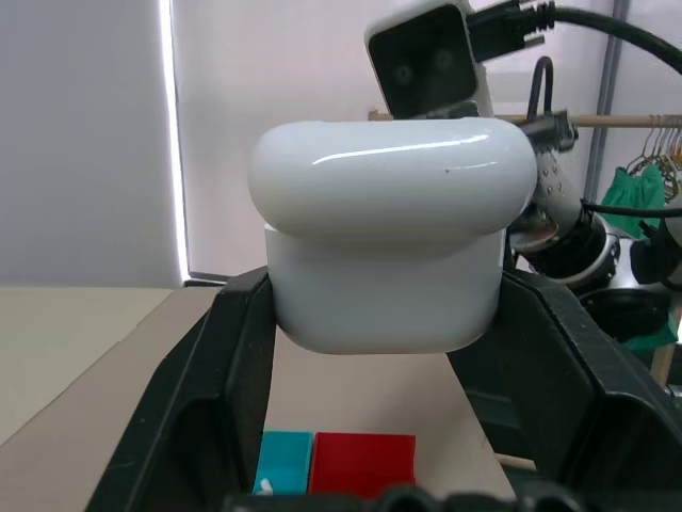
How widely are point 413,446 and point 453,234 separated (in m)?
0.254

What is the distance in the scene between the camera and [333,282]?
0.290ft

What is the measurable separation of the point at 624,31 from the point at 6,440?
48.9cm

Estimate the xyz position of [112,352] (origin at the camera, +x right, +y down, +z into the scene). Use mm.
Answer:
(-276, 113, 494)

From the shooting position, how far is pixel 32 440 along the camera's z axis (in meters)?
0.340

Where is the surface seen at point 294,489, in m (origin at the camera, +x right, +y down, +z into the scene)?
(-0.033, 0.153, 0.275)

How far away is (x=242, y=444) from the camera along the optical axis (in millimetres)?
66

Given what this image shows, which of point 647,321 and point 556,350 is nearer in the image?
point 556,350

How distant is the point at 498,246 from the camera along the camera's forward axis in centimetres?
8.5

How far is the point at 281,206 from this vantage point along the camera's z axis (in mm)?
75

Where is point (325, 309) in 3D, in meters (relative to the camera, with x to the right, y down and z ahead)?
(-0.004, 0.011, 0.091)

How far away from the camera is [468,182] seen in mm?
71

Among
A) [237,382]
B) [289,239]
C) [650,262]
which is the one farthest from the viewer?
[650,262]

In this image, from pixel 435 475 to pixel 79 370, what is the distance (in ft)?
1.274

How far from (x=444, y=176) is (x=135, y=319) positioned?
62.3cm

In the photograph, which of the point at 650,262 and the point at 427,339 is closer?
the point at 427,339

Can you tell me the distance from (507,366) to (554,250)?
23.6 cm

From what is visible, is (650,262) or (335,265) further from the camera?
(650,262)

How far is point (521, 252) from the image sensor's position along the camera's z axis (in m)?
0.299

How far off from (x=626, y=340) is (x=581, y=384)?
0.304 metres

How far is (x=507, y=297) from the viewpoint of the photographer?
3.56 inches

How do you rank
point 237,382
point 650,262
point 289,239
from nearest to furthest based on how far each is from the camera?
point 237,382 < point 289,239 < point 650,262

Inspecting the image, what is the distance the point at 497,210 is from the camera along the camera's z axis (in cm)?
7.3
